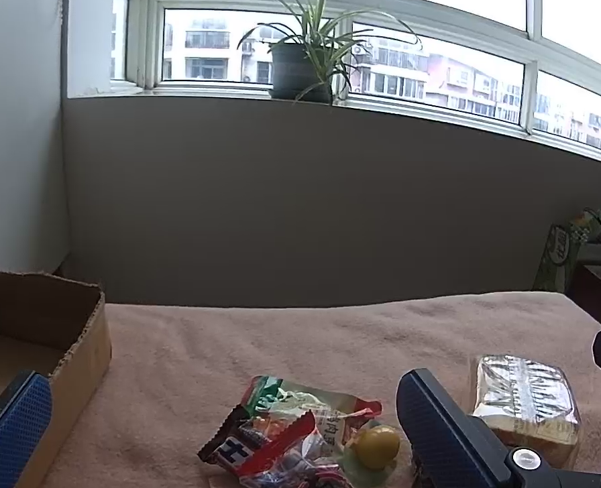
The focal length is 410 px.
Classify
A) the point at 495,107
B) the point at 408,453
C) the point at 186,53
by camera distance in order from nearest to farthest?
the point at 408,453, the point at 186,53, the point at 495,107

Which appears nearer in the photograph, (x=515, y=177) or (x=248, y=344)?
(x=248, y=344)

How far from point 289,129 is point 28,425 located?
0.710 m

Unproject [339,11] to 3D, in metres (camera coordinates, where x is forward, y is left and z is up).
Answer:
(1.344, -0.174, 0.848)

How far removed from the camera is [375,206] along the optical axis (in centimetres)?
81.5

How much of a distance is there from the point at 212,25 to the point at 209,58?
5.00 inches

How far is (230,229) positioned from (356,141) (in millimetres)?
295

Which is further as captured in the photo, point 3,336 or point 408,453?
point 3,336

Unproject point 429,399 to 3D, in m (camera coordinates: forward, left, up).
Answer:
(0.090, -0.032, -0.036)

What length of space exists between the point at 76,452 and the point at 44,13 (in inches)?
26.19

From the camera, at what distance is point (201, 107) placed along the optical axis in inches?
27.45

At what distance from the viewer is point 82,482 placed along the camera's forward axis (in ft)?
0.617

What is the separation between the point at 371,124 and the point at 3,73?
2.082 feet

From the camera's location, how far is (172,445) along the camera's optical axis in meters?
0.230

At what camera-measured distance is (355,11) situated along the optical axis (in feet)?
4.354

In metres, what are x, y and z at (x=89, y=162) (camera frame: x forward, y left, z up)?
(0.694, 0.392, 0.158)

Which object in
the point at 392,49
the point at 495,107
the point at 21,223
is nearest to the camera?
the point at 21,223

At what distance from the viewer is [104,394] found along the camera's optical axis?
0.842 ft

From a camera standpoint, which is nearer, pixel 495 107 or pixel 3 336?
pixel 3 336

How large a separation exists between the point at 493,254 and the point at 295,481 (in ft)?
2.843

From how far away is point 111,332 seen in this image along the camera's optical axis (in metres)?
0.325

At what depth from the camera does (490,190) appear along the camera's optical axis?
84.9 cm

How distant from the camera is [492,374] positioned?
27.5 centimetres
